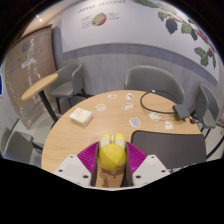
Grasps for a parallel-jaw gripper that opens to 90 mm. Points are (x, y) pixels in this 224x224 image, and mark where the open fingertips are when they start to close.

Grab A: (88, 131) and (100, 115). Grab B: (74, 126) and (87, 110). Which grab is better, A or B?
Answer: B

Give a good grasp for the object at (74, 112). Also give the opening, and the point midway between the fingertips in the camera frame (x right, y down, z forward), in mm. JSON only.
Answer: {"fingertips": [[72, 126], [87, 109]], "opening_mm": 85, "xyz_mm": [-104, 19, 278]}

